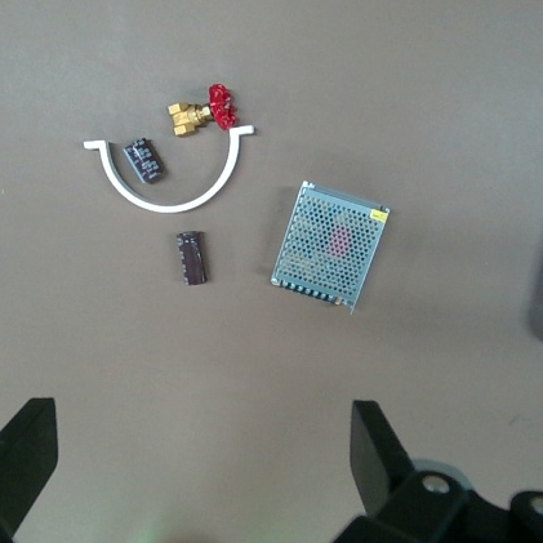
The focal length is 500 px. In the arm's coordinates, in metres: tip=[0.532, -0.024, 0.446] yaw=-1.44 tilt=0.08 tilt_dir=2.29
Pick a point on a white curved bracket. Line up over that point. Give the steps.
White curved bracket: at (237, 130)
Spot straight below the gripper: (252, 240)
Gap right in the image ≈ -0.013 m
Gap up in the image ≈ 0.129 m
Image right, in the arm's axes = (cos(yaw), sin(yaw)) = (cos(-1.44), sin(-1.44)) = (0.130, -0.991)
Image up, in the arm's axes = (-sin(yaw), cos(yaw)) = (0.991, 0.130)
Move = gap right × image right + gap up × image up = -0.013 × (0.130, -0.991) + 0.129 × (0.991, 0.130) = (0.126, 0.030) m
Goal = tip + move = (0.532, -0.024) + (0.126, 0.030) = (0.658, 0.006) m
Distance to move = √(0.126² + 0.030²) = 0.130 m
Lined up before moving (within 0.02 m)? 0.130 ≥ 0.02, so no
